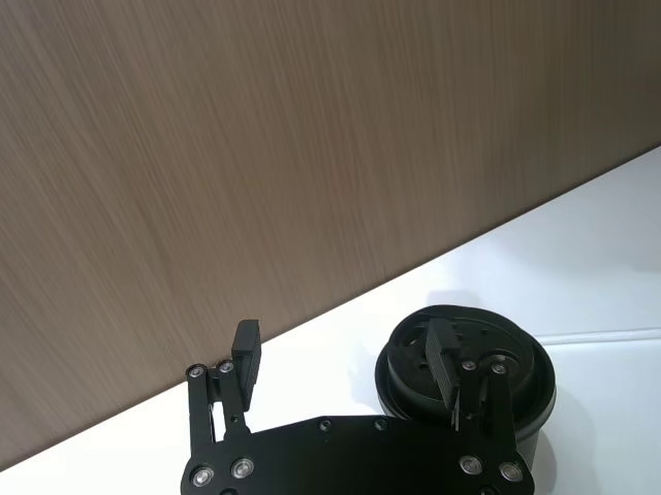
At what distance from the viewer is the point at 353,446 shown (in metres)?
0.120

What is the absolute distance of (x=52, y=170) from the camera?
0.307m

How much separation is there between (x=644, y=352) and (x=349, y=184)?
286 mm

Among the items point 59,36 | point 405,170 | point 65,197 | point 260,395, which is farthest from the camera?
point 405,170

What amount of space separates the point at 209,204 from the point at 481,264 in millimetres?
302

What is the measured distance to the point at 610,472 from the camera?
238 mm

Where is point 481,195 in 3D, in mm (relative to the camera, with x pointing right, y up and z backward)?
(188, 67, -501)

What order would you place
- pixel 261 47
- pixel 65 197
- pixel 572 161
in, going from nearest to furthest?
pixel 65 197
pixel 261 47
pixel 572 161

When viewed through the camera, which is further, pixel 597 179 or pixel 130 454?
pixel 597 179

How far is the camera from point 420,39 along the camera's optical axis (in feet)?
1.305

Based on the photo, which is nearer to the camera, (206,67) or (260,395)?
(206,67)

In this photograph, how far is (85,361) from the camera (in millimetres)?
362

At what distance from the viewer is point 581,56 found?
0.495m

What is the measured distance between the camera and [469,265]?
0.463m

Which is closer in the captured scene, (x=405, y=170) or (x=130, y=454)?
(x=130, y=454)

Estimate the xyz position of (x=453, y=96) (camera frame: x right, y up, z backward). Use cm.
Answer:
(13.4, 16.5, -43.6)

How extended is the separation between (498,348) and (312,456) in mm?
124

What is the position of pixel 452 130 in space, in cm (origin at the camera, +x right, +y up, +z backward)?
(13.7, 13.3, -45.0)

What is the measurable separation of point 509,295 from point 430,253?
11.7 cm

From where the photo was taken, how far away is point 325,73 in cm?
37.0

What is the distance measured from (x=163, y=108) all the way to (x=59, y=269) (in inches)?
6.19

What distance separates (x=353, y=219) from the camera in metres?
0.434

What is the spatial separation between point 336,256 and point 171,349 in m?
0.189
